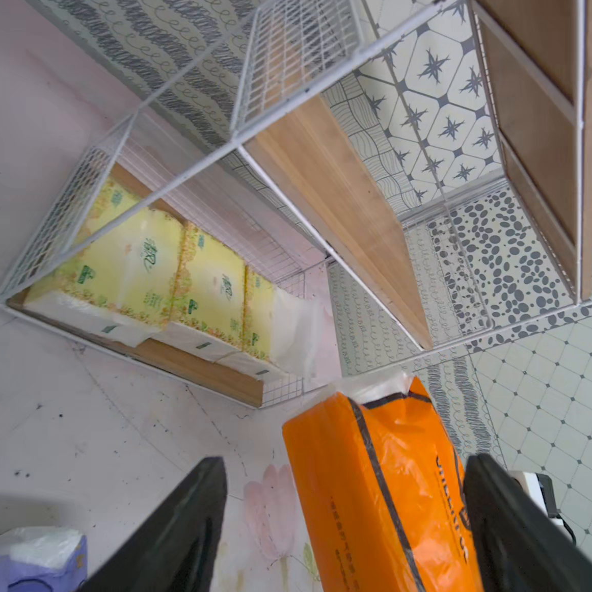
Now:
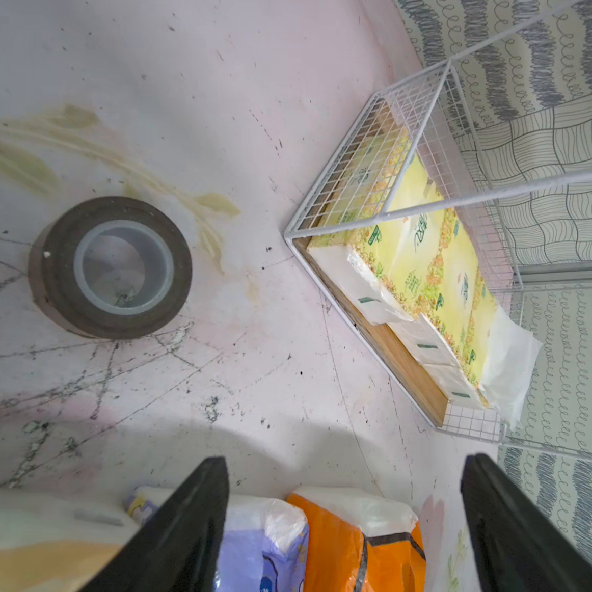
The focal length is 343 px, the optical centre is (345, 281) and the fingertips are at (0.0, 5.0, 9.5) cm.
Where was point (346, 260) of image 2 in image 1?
[59, 304]
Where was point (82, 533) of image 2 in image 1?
out of view
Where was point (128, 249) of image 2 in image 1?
out of view
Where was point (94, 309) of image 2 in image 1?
out of view
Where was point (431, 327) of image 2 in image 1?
[189, 329]
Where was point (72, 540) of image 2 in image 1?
out of view
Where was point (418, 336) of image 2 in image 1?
[189, 340]
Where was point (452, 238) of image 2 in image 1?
[198, 250]
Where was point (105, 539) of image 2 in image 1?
out of view
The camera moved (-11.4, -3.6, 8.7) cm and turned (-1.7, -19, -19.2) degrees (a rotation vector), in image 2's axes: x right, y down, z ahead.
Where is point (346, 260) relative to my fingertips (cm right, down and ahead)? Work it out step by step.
Same point in image 1: (59, 304)
Lens distortion: small
With the camera's turn undone = (59, 304) rotated by (1.7, 19, 19.2) degrees = (221, 229)
Shift in x = 221 - 346 = -125 px
Pixels from centre = 221 - 345 = -124 px
Depth = (focal length · move right - pixels from centre · move ahead) / shift = (343 · (-11.4) - (-124) · 8.7) / (-125) = (-3910.2 - (-1078.8)) / (-125) = -2831.4 / (-125) = 22.7 cm
Right of the camera = (x - centre x) · depth / focal length = (346 - 345) · 22.7 / 343 = 0.1 cm
Down from the camera = (y - centre y) · depth / focal length = (260 - 281) · 22.7 / 343 = -1.4 cm
From the fingertips = (right, down, depth) - fingertips = (0.1, -1.4, 22.7) - (0.0, 5.0, 9.5) = (0.1, -6.4, 13.2) cm
Between the fingers? no
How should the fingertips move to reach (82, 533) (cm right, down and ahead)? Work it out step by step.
Same point in image 1: out of view, so can't triangulate
Depth by eye ≈ 11.3 cm
Right of the camera ≈ -8.7 cm
Down from the camera ≈ 7.8 cm
From the fingertips = (right, down, depth) - fingertips = (-8.7, 7.8, 11.3) - (0.0, 5.0, 9.5) = (-8.7, 2.8, 1.8) cm
Between the fingers? no
